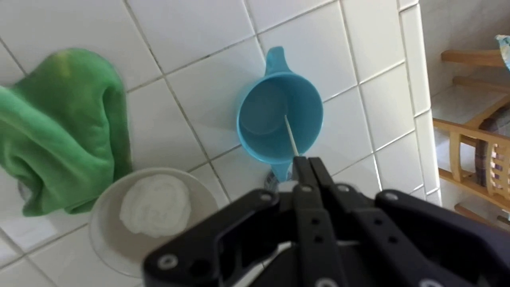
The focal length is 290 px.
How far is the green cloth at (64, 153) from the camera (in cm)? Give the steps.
True size ≈ 16.1 cm
Endpoints: (56, 52), (69, 213)
Size in the image = √((69 − 56)² + (213 − 52)²) = 162 px
Distance = focal length × true size ÷ size in the image = 290 × 16.1 ÷ 162 = 28.8 cm
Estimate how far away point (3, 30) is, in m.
0.26
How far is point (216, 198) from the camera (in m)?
0.38
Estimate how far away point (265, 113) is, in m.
0.36
